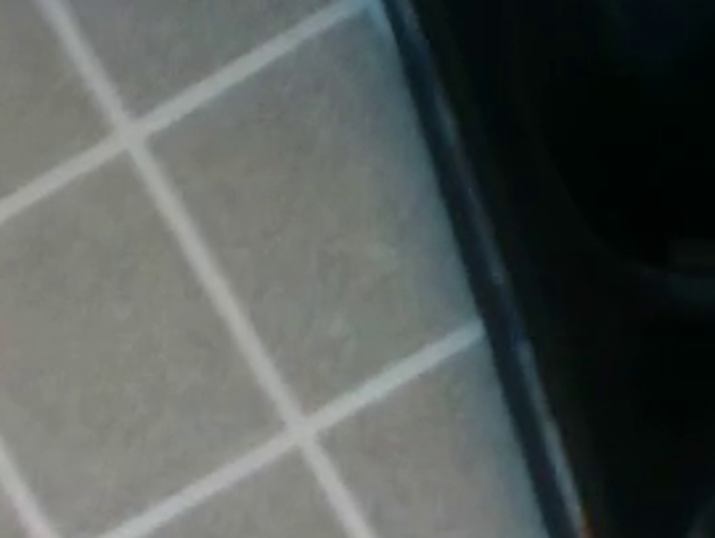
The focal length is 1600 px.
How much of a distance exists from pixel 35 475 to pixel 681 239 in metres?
0.10

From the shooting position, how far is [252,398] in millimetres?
225

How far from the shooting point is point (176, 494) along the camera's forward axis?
0.739 ft

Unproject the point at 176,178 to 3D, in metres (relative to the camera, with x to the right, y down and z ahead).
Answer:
(-0.025, -0.013, 0.226)

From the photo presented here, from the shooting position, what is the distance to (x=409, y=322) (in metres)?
0.22

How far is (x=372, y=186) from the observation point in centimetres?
22.5

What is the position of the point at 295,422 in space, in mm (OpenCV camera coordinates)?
(-9, 22, 225)

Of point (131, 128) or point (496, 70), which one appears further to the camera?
point (131, 128)

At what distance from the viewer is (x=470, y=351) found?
0.734 feet

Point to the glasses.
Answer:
[692,51]

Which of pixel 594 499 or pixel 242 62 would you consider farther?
pixel 242 62

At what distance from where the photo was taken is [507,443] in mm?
223

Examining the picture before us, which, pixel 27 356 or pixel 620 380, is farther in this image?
pixel 27 356

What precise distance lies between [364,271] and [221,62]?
0.116ft

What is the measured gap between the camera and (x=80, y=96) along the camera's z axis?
0.745 feet

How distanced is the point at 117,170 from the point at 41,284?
0.02 metres

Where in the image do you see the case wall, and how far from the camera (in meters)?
[454, 168], 0.203 meters

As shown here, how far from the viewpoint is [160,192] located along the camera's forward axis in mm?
226

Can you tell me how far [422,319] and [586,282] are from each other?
0.04m
